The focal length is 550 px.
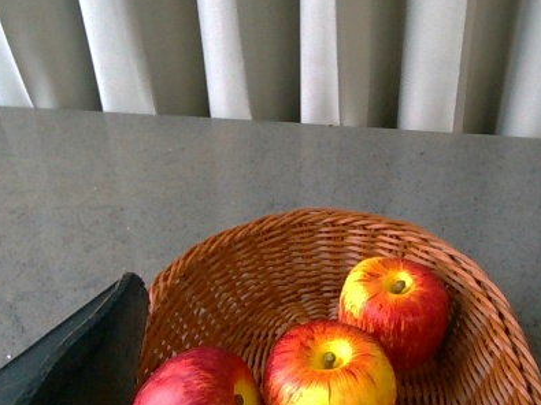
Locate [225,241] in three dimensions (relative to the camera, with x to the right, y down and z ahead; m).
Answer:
(-0.032, 0.028, 0.402)

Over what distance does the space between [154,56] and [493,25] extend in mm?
419

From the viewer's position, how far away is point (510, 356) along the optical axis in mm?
295

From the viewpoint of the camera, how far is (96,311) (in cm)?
8.8

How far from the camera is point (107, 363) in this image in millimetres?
86

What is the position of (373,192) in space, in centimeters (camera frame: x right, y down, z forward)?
(10.8, -1.1, 57.0)

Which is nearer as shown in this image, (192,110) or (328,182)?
(328,182)

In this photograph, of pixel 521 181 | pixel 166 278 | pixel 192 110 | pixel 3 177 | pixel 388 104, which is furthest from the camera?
pixel 192 110

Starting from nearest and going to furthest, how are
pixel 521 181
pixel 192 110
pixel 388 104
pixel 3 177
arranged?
pixel 521 181, pixel 3 177, pixel 388 104, pixel 192 110

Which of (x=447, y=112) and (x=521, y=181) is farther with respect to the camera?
(x=447, y=112)

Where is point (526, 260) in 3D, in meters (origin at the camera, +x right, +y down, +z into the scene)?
(0.226, 0.052, 0.468)

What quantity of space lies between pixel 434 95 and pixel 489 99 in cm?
8.6

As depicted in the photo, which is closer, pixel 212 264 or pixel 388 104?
pixel 212 264

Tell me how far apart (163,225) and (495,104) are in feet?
1.475

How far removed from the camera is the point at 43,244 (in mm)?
526

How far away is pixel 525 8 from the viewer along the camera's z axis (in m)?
0.594

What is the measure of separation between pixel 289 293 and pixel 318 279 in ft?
0.081

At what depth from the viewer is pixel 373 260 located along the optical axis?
0.368 meters

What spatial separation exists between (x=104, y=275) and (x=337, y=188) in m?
0.247

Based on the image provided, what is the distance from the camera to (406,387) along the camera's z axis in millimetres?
351

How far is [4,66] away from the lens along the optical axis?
2.418 ft

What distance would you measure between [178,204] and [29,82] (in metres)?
0.316

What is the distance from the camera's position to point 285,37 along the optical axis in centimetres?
67.9
